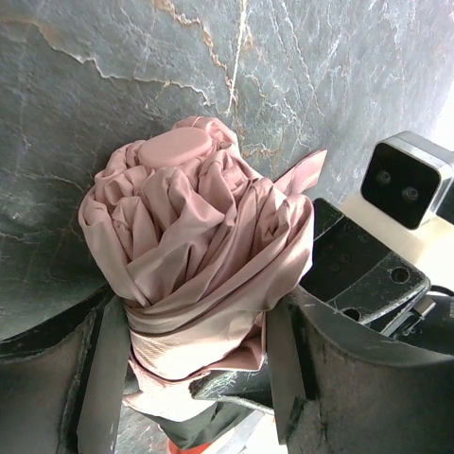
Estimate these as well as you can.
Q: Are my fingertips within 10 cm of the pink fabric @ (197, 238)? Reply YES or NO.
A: YES
